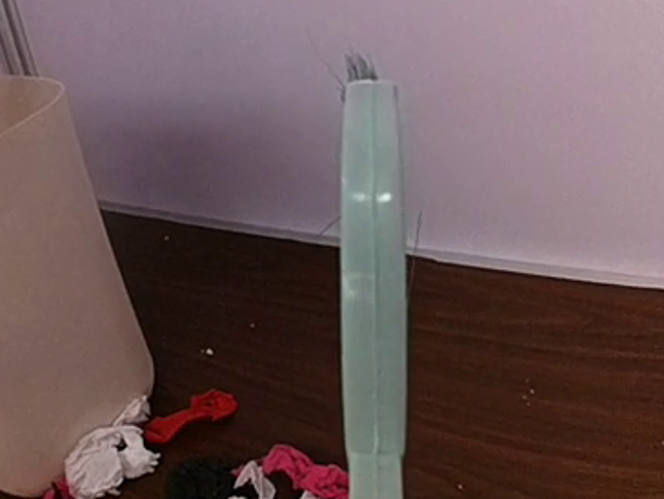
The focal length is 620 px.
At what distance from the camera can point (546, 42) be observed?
0.46 meters

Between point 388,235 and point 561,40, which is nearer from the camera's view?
point 388,235

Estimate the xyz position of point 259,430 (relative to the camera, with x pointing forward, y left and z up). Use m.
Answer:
(0.462, 0.057, -0.140)

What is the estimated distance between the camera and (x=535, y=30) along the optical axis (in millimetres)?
461

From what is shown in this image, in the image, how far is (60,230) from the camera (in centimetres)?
37.5

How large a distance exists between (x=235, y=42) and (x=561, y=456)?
47.9cm

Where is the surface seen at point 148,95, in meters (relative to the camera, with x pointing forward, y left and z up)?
(0.688, 0.217, 0.177)

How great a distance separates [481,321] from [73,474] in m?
0.35

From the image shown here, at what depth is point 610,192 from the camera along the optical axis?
50.9 cm

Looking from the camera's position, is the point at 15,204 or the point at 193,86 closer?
the point at 15,204

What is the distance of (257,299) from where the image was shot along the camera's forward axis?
595mm

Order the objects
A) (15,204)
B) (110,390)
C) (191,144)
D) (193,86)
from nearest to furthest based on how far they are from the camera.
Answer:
1. (15,204)
2. (110,390)
3. (193,86)
4. (191,144)

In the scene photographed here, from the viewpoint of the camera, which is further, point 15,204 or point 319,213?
point 319,213

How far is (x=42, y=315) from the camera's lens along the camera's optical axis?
0.38 metres

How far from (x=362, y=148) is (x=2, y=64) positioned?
81.7cm

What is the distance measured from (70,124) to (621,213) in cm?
45.9

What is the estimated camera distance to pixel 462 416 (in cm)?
44.4

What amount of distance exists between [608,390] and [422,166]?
27.1 cm

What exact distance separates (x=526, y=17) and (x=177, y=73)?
0.38 metres

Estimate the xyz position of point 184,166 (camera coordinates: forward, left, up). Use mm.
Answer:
(722, 177, 98)

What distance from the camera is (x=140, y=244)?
71.1cm

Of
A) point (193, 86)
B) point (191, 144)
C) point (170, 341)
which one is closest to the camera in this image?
point (170, 341)

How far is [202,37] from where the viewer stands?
0.61m
